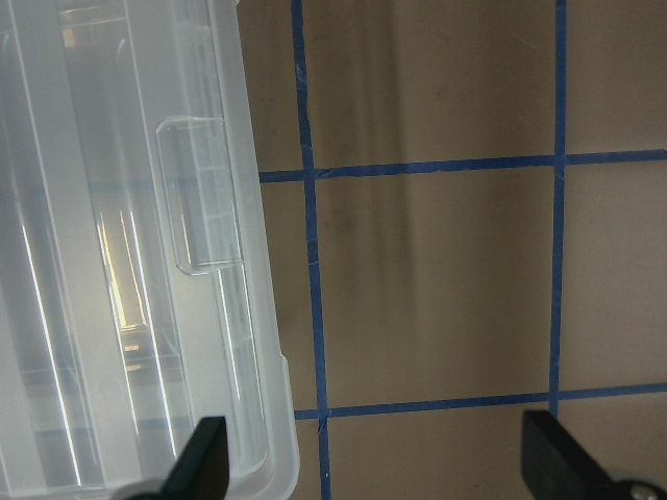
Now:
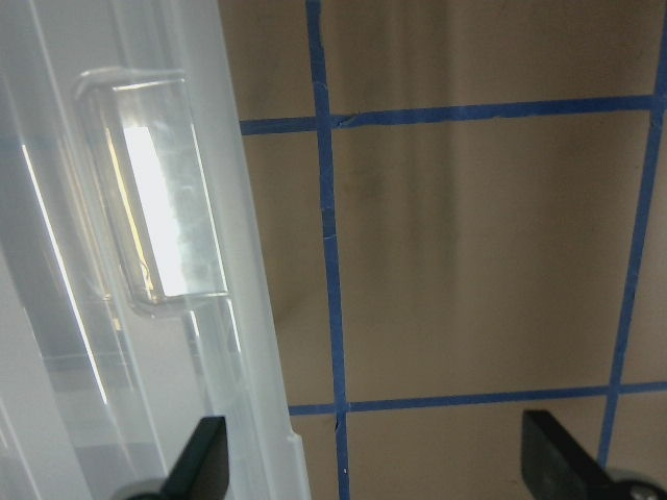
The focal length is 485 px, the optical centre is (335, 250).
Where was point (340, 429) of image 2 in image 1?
[322, 434]
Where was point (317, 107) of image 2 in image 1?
[304, 163]
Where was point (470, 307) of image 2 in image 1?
[428, 323]
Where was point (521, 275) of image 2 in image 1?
[467, 295]
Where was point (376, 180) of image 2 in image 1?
[349, 218]
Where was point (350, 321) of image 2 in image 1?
[330, 334]
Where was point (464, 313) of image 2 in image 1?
[423, 327]
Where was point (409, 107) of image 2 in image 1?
[373, 164]
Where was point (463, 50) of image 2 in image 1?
[411, 123]
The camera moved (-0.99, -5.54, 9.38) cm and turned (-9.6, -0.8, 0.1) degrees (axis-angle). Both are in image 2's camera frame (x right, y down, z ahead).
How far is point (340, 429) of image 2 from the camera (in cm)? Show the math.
In image 1: (322, 434)
Lens distortion: small
Without the rotation = (322, 434) rotated by (9.6, 0.8, -0.1) degrees = (329, 346)
Disparity in y = 346 - 429 = -83 px
Pixels from centre = 346 - 250 = 96 px
Depth = (focal length * move down - pixels from centre * move ahead) / disparity = (485 * (-5.54) - 96 * 9.38) / (-83) = (-2686.9 - 900.48) / (-83) = -3587.38 / (-83) = 43.2 cm
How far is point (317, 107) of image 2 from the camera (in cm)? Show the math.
In image 1: (304, 163)
Lens distortion: small
Without the rotation = (304, 163) rotated by (9.6, 0.8, -0.1) degrees = (309, 76)
Disparity in y = 76 - 107 = -31 px
Pixels from centre = 76 - 250 = -174 px
Depth = (focal length * move down - pixels from centre * move ahead) / disparity = (485 * (-5.54) - (-174) * 9.38) / (-31) = (-2686.9 - (-1632.12)) / (-31) = -1054.78 / (-31) = 34.0 cm
